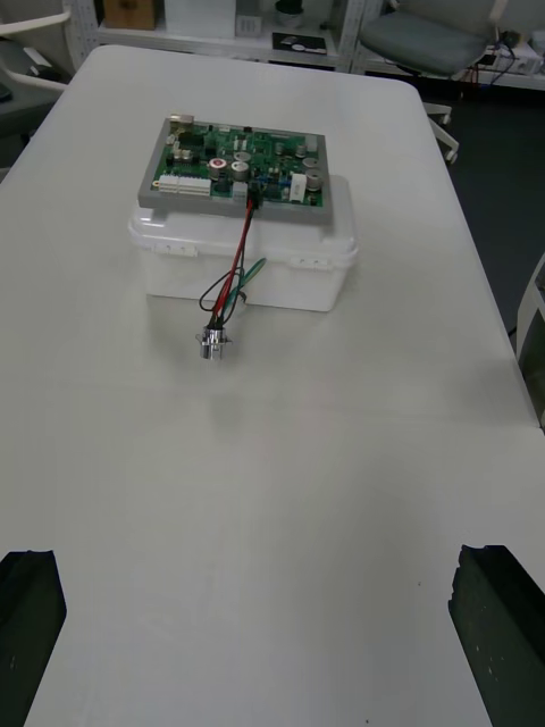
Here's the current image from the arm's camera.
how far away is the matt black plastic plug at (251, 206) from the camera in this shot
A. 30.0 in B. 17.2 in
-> B. 17.2 in
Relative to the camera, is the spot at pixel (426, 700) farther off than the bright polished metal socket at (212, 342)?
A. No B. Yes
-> A. No
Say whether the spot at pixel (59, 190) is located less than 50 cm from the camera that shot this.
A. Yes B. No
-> B. No
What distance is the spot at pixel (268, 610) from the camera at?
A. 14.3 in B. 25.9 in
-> A. 14.3 in
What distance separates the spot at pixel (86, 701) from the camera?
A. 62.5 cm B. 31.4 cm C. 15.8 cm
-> B. 31.4 cm
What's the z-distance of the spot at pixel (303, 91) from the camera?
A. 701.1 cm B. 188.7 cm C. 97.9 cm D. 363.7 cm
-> C. 97.9 cm
